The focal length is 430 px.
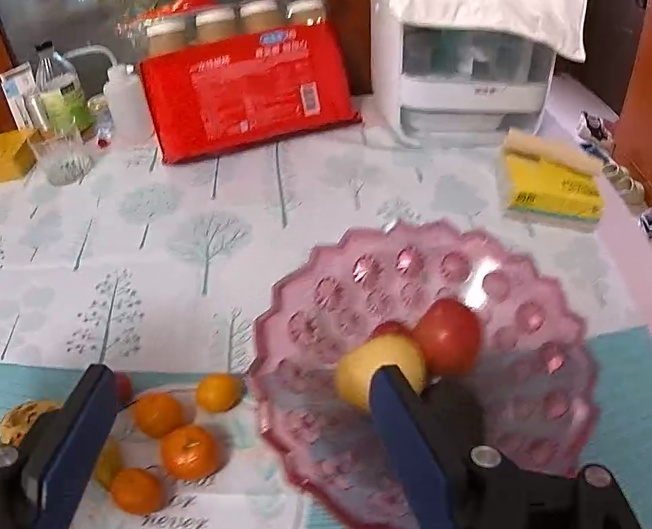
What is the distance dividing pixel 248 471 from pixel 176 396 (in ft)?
0.308

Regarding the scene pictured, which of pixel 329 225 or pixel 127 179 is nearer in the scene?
pixel 329 225

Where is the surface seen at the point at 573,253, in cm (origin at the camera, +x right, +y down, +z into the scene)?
(30.5, -1.2, 45.5)

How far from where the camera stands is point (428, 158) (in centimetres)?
57.3

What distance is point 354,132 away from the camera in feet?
2.019

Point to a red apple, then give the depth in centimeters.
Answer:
(450, 335), 31.3 centimeters

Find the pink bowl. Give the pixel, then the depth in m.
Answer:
(506, 265), 0.367 m

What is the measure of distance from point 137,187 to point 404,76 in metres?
0.387

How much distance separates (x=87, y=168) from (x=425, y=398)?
571mm

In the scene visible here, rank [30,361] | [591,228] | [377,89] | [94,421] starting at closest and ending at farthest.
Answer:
[94,421], [30,361], [591,228], [377,89]

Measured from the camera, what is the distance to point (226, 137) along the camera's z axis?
54.6 cm

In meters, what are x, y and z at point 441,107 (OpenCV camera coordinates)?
(0.160, -0.204, 0.523)

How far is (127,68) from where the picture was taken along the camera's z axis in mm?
546

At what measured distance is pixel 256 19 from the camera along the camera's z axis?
1.664 ft

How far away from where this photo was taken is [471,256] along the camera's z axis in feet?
1.249

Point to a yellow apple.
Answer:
[371, 360]

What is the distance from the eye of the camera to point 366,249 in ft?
1.246

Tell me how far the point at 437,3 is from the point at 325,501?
491 mm

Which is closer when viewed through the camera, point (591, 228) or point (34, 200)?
point (591, 228)

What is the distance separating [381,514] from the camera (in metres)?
0.229
